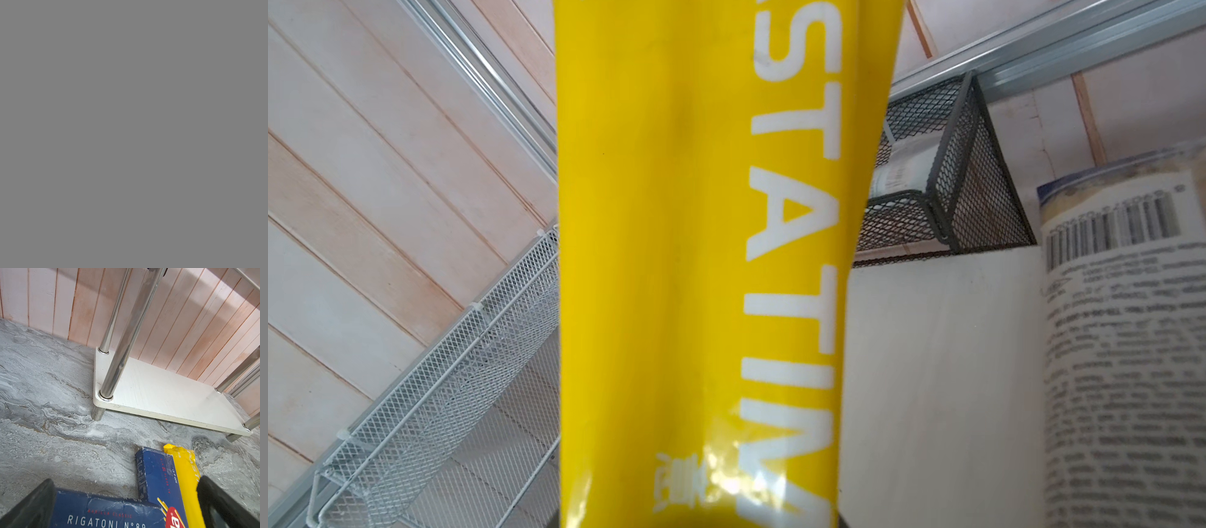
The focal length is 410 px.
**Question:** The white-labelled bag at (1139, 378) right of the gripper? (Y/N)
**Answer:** Y.

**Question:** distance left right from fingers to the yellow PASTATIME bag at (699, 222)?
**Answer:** Right 3 mm.

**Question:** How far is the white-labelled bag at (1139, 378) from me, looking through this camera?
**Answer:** 96 mm.

